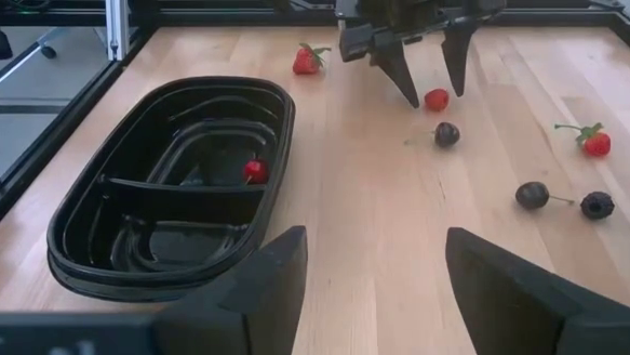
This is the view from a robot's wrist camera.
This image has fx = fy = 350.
Query: Imagine showing someone this image flipped left-to-right; which object would they see farther left, the dark bumpy berry located at (595, 205) or the red berry located at (437, 96)?
Result: the dark bumpy berry
Query: If this image were split down the middle into two tiles, which tile would hold the black two-compartment tray located at (159, 222), left or right?
Result: left
Query: If my eyes are on the red berry located at (437, 96) and I'm where the camera is, should I glance right or left to spot the dark bumpy berry located at (595, 205)?
Result: right
Query: Splitting the photo down the middle, which half would be safe to throw away if the black two-compartment tray located at (159, 222) is needed, right or left?
Result: right
